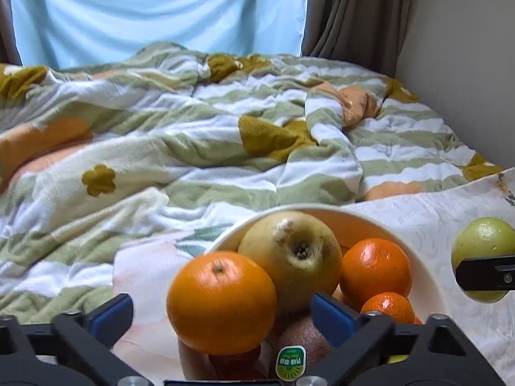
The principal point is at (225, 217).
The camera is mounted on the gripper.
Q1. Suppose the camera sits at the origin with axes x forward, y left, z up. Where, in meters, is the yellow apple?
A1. (0.173, -0.042, -0.015)

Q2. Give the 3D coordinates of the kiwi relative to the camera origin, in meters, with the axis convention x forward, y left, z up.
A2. (0.154, -0.044, -0.061)

